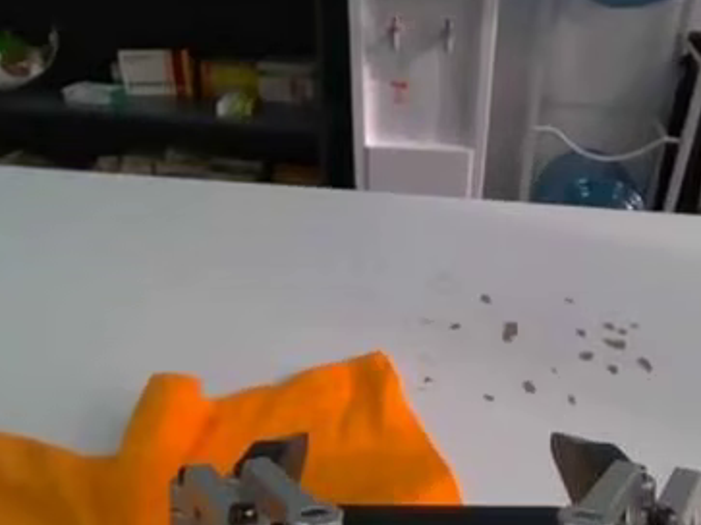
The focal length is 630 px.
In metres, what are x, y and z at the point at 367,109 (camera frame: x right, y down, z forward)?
(0.041, -0.338, 1.420)

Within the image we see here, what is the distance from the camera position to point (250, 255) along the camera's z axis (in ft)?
1.34

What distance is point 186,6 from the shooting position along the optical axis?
5.668 ft

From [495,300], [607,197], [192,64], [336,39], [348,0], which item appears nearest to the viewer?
[495,300]

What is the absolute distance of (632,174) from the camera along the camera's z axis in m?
1.61

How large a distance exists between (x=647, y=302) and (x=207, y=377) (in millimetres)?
245

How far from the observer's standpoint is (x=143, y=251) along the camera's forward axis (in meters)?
0.42

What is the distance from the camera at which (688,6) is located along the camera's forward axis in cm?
149.1

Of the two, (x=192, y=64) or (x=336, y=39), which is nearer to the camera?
(x=336, y=39)

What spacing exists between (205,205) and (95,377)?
181 millimetres

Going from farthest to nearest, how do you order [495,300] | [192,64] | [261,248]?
[192,64], [261,248], [495,300]

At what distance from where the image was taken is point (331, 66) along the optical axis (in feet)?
4.91

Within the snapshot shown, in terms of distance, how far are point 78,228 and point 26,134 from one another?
169.2 cm

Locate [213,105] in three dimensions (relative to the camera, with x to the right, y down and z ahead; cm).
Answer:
(-35.0, -40.4, 168.8)

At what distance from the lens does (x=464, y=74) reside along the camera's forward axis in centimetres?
135.3

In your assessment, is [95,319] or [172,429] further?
[95,319]

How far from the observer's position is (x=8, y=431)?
29.0 centimetres

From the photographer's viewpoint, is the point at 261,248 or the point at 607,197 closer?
the point at 261,248

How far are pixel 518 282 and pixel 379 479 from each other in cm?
16.4

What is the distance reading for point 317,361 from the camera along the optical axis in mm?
319

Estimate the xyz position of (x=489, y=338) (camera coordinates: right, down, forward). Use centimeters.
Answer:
(7.4, 4.0, 32.9)

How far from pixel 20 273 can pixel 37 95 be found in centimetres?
157.2

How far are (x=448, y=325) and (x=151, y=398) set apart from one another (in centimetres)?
15.4
